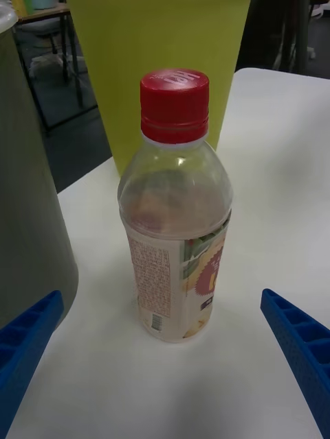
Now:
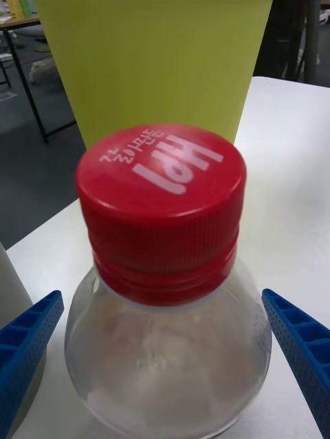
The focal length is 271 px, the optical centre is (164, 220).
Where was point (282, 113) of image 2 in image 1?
[270, 99]
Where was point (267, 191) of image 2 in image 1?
[255, 161]
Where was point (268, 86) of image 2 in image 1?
[259, 76]
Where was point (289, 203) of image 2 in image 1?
[273, 169]
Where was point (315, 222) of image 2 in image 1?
[293, 183]
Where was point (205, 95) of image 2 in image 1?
hidden
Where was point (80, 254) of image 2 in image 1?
[102, 207]
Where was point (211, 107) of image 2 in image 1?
hidden
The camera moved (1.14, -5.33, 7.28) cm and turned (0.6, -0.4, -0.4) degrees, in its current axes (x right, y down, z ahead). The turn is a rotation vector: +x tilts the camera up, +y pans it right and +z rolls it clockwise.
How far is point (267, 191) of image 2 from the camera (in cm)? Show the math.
Same point in image 1: (255, 161)
Lens distortion: small
Corrected for the turn = (255, 161) rotated by (-0.6, 0.4, 0.4) degrees = (257, 164)
Shift in y = 164 - 191 = -27 px
Pixels from centre = 164 - 220 = -56 px
Depth = (focal length × move down - pixels from centre × move ahead) / shift = (271 × (-5.33) - (-56) × 7.28) / (-27) = (-1444.43 - (-407.68)) / (-27) = -1036.75 / (-27) = 38.4 cm
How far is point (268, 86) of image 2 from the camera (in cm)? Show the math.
Same point in image 1: (259, 76)
Lens distortion: small
Corrected for the turn = (259, 76) rotated by (-0.6, 0.4, 0.4) degrees = (262, 80)
Shift in x = 262 - 268 = -6 px, too small to triangulate
Estimated depth ≈ 67.5 cm
